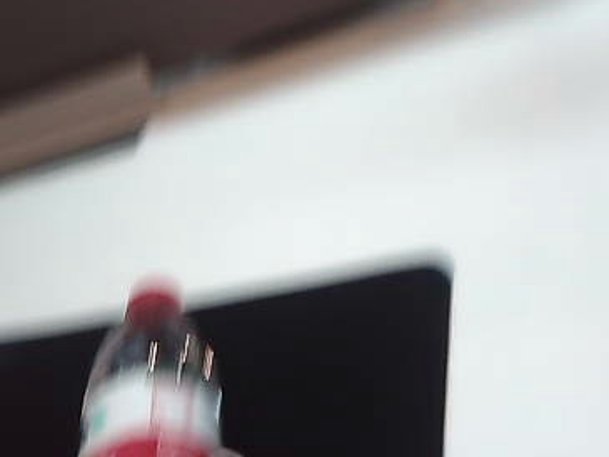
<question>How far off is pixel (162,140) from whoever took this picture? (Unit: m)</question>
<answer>0.730 m</answer>
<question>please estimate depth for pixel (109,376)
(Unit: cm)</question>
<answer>35.4 cm</answer>
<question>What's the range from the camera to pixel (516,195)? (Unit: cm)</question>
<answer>44.2 cm</answer>
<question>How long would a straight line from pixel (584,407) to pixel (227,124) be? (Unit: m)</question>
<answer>0.462 m</answer>
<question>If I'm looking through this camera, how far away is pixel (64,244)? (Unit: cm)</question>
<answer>63.5 cm</answer>
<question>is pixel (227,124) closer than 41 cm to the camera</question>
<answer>no</answer>
